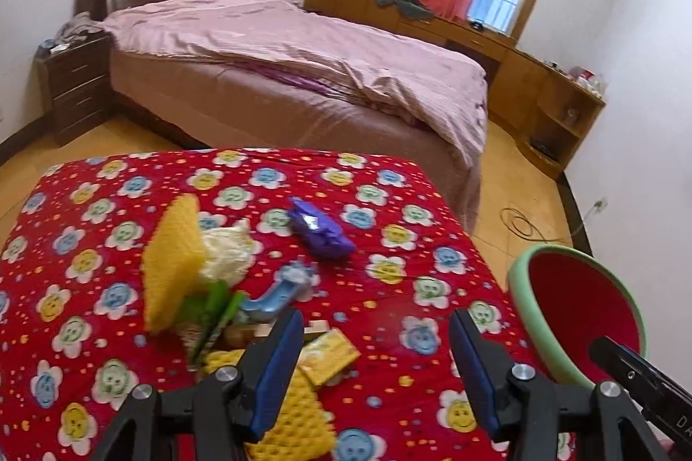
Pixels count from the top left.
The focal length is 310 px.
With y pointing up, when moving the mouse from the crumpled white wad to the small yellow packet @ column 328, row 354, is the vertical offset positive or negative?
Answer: Negative
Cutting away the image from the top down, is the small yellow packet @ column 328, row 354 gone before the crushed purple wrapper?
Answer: No
